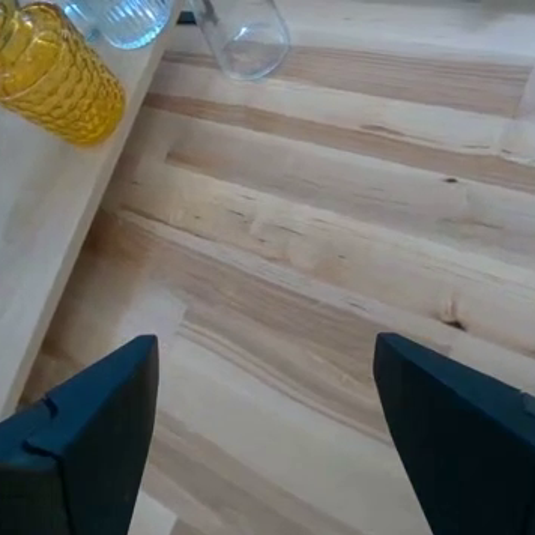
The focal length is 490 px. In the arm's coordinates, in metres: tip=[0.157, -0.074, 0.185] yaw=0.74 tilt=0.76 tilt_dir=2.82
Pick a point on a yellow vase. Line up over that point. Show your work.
Yellow vase: at (45, 75)
Spot straight below the gripper: (390, 393)
Gap right in the picture: about -0.172 m
Gap up in the picture: about 0.185 m
Picture right, in the arm's axes = (cos(yaw), sin(yaw)) = (cos(0.74), sin(0.74)) = (0.738, 0.674)
Picture up, in the arm's axes = (-sin(yaw), cos(yaw)) = (-0.674, 0.738)
Move = gap right * picture right + gap up * picture up = -0.172 * (0.738, 0.674) + 0.185 * (-0.674, 0.738) = (-0.252, 0.021) m
New position = tip + move = (0.157, -0.074) + (-0.252, 0.021) = (-0.095, -0.053) m
Distance to move = sqrt((-0.252)^2 + 0.021^2) = 0.253 m
Lined up before the move (within 0.02 m)? 0.253 >= 0.02, so no
